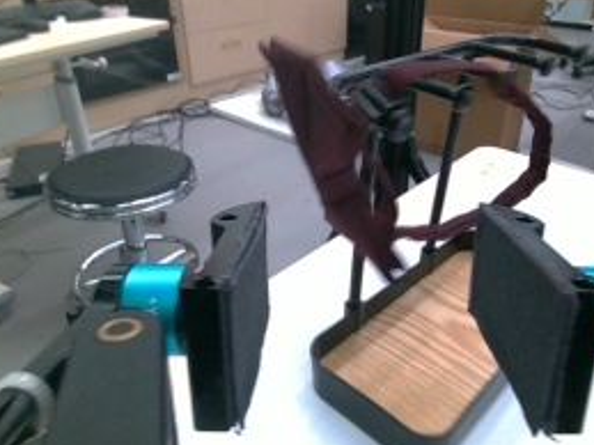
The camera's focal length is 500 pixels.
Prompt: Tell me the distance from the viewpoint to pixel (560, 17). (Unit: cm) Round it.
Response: ~440 cm

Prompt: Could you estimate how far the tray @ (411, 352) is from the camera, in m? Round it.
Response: ~0.33 m

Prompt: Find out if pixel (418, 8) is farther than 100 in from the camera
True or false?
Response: False

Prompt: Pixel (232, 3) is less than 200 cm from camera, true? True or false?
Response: False

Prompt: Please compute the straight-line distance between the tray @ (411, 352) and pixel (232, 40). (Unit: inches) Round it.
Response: ~106 in

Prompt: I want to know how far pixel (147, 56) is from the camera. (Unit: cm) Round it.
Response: ~254 cm

